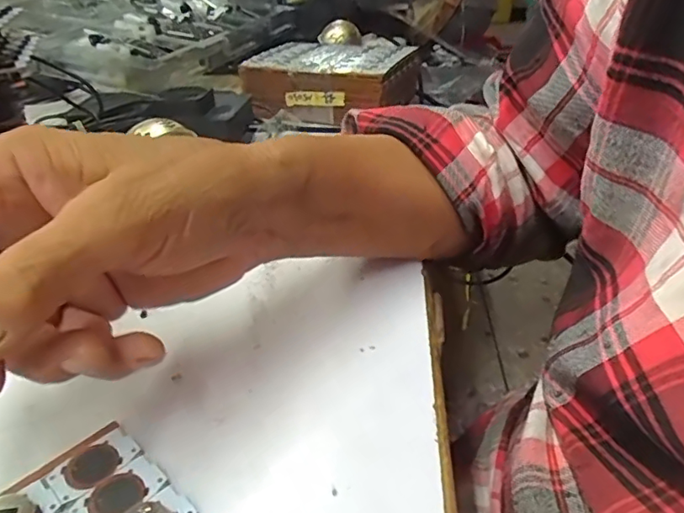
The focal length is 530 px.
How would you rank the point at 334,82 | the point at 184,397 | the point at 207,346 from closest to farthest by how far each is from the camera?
the point at 184,397, the point at 207,346, the point at 334,82

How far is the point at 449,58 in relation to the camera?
221.8 centimetres

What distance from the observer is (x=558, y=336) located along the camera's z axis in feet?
0.83

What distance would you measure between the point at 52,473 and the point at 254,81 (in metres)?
0.42

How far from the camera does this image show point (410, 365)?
235 millimetres

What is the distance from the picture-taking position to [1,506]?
0.558 ft

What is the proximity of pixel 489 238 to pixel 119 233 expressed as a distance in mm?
197

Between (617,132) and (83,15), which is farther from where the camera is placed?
(83,15)

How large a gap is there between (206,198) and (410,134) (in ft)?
0.47

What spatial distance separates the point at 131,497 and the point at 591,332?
7.67 inches

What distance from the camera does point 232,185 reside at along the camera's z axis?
7.38 inches

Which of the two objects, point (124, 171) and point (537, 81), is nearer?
point (124, 171)

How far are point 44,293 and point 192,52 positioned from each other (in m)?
0.49

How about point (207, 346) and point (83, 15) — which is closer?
point (207, 346)

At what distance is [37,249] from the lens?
0.15 metres

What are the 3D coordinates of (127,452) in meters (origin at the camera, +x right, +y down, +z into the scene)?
(-0.079, 0.072, 0.192)

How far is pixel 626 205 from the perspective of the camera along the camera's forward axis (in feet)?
0.79

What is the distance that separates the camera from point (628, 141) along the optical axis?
228 mm

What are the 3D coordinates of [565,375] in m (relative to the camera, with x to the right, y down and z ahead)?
(0.096, 0.051, 0.234)

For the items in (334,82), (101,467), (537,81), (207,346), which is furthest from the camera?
(334,82)

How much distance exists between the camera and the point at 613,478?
201 mm

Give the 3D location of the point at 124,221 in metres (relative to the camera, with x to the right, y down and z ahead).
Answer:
(-0.066, -0.011, 0.158)

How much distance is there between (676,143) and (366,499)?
0.17 meters
